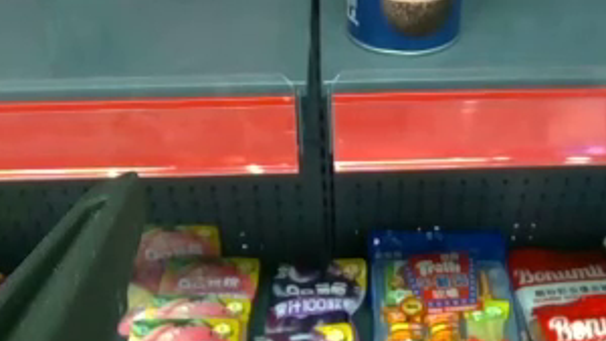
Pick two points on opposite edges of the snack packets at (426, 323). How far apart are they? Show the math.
Physical span ~ 15.1 cm
Edges: (374, 323), (516, 323)
Span in the image = 516 - 374 = 142 px
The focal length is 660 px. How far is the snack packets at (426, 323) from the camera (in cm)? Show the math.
Distance from the camera = focal length * physical span / span in the image = 660 * 15.1 / 142 = 70.2 cm
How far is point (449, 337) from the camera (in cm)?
68.2
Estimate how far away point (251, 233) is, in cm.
78.7
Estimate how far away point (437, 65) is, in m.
0.343
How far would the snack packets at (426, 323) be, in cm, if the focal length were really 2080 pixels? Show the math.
Distance from the camera = focal length * physical span / span in the image = 2080 * 15.1 / 142 = 221.2 cm
